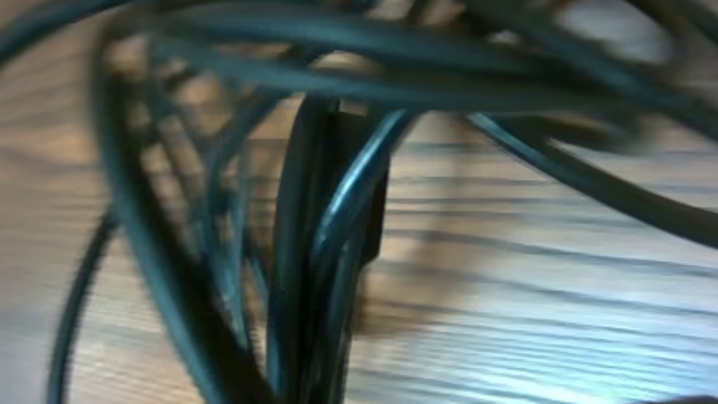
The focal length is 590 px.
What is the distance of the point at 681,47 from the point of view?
10.9 cm

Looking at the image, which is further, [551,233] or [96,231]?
[96,231]

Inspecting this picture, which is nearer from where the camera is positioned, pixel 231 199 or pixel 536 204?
pixel 536 204

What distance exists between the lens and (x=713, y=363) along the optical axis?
124 millimetres

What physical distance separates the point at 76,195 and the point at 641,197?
168mm

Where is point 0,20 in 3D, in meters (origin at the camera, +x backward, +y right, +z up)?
(-0.183, -0.115, 0.058)

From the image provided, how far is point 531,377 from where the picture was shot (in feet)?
0.47

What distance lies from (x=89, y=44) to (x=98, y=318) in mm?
100

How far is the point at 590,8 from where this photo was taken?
0.374ft

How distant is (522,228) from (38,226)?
170 millimetres

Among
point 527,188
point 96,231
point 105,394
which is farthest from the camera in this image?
point 105,394

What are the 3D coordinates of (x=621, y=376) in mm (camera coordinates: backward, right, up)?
(-133, 59, -39)

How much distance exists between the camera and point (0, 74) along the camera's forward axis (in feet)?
0.63

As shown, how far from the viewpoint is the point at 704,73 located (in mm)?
110

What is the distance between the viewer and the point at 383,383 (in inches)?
6.36

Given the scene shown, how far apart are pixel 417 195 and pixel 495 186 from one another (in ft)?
0.06

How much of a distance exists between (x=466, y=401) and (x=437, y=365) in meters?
0.01

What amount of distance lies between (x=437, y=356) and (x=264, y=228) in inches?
2.23

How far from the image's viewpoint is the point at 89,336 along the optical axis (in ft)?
0.70

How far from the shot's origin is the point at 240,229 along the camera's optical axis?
15.5 cm

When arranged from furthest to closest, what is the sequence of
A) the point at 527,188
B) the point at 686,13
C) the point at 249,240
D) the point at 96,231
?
the point at 96,231, the point at 249,240, the point at 527,188, the point at 686,13

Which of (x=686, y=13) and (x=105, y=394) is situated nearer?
(x=686, y=13)

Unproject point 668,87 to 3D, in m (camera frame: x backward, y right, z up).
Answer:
(-0.109, 0.055, 0.020)
